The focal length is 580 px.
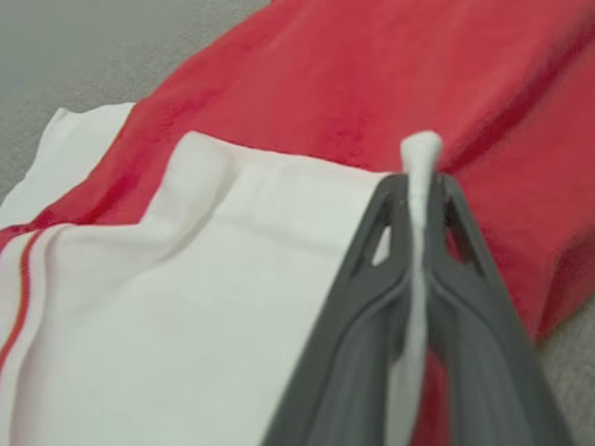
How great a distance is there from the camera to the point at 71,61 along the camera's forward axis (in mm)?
341

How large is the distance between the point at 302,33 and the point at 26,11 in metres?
0.524

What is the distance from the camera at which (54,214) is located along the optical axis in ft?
0.689

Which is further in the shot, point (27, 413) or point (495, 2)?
point (495, 2)

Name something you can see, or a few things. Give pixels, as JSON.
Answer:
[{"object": "white hem", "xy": [417, 162]}]

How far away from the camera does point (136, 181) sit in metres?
0.211

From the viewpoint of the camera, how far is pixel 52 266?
0.165 m

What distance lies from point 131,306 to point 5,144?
0.177 metres

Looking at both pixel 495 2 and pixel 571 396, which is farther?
pixel 495 2

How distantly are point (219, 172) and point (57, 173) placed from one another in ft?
0.311

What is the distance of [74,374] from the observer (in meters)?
0.143

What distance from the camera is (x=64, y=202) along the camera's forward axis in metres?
0.212

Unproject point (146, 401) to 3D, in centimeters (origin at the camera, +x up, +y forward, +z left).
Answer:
(-3.8, 13.3, 3.1)

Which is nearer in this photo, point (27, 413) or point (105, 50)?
point (27, 413)

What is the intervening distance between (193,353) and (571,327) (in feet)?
0.296

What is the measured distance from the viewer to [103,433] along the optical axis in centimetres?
13.2

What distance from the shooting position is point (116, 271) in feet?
0.524

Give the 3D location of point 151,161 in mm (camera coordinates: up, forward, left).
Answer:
(23, 216, 52)
